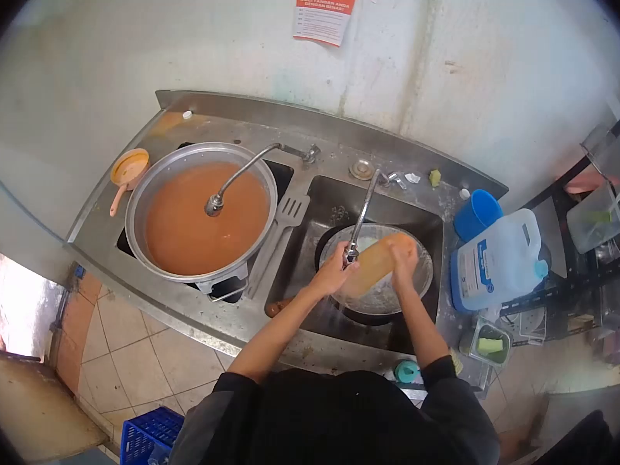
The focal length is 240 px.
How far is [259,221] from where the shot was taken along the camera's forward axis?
0.830 m

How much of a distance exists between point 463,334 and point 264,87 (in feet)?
3.223

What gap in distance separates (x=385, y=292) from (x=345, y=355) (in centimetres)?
35.6

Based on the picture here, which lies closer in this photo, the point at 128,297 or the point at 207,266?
the point at 128,297

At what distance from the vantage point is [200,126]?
0.775m

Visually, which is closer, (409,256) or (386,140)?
(409,256)

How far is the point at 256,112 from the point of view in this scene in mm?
790

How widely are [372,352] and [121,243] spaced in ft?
2.509

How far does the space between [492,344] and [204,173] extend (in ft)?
3.424

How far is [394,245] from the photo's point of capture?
0.517 meters

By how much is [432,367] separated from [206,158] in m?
0.886

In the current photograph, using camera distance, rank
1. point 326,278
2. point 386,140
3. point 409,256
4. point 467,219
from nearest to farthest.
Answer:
point 326,278
point 409,256
point 467,219
point 386,140

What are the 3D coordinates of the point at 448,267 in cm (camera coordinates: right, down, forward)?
(41.5, 10.5, 62.1)

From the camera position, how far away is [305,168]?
74.2 cm

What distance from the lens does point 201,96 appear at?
747 millimetres

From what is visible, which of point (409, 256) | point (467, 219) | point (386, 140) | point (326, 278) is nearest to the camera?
point (326, 278)

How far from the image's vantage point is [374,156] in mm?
780

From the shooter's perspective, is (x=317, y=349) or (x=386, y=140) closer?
(x=317, y=349)

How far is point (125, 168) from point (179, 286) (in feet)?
1.687

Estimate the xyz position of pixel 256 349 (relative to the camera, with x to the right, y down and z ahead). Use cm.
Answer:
(-9.0, 19.5, 35.6)

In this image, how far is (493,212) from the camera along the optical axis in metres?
0.601

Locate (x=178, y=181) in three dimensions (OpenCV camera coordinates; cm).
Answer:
(-45.2, -17.7, 72.0)

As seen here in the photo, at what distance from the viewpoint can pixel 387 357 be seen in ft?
1.686
